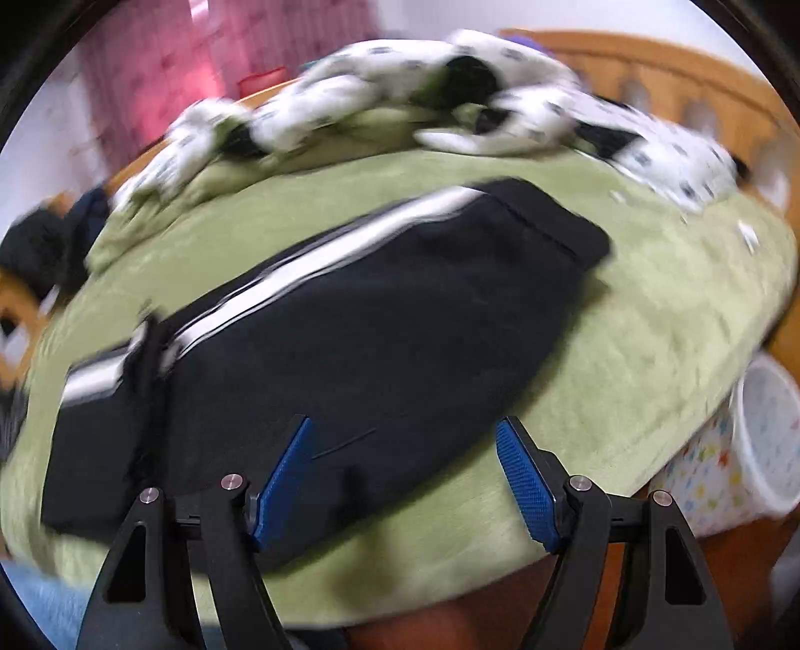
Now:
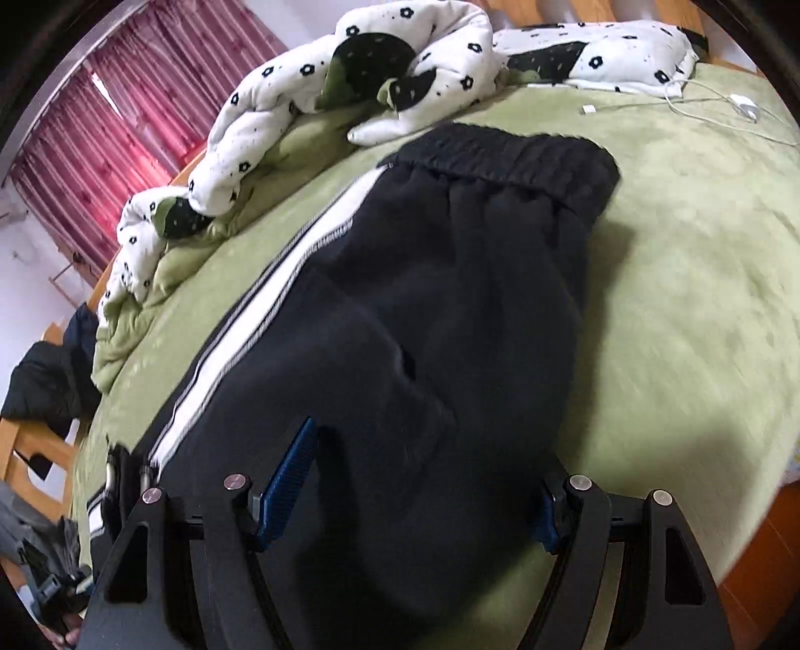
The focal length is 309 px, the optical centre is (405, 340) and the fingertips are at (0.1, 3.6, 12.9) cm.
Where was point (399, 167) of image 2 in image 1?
[492, 199]
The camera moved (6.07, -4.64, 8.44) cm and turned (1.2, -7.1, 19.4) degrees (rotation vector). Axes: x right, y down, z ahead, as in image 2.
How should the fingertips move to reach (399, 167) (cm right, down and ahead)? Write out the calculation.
In image 1: (492, 199)
Lens distortion: too large to triangulate
Estimated depth ≈ 15.6 cm
Right of the camera ≈ -0.4 cm
Down from the camera ≈ -9.9 cm
From the fingertips = (right, down, depth) - fingertips = (-0.4, -9.9, 15.6) - (0.1, 3.6, 12.9) = (-0.5, -13.5, 2.7) cm
Would the fingertips close on that exact spot? no
